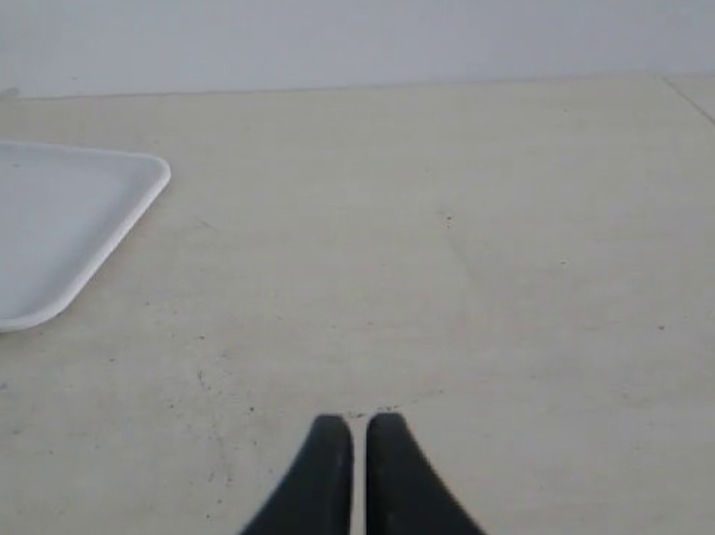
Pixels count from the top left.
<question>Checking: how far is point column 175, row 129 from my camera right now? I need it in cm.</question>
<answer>It's about 59.6 cm away.</answer>
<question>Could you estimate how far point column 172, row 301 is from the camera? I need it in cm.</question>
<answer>Point column 172, row 301 sits about 40.9 cm away.</answer>
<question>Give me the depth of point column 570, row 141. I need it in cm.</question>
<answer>Around 56.9 cm.</answer>
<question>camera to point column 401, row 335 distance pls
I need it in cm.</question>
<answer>38.2 cm.</answer>
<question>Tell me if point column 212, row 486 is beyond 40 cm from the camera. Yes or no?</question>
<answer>No.</answer>
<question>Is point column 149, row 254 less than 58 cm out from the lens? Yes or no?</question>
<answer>Yes.</answer>
